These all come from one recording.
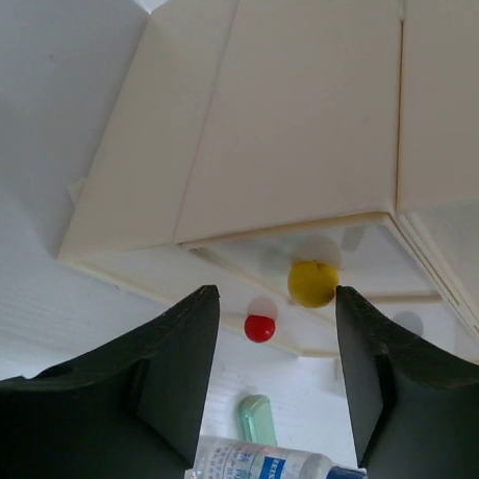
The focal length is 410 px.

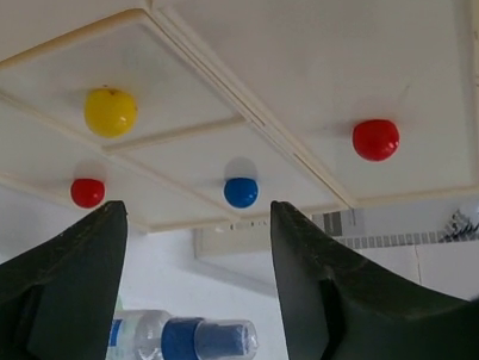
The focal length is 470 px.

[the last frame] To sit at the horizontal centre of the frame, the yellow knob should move right.
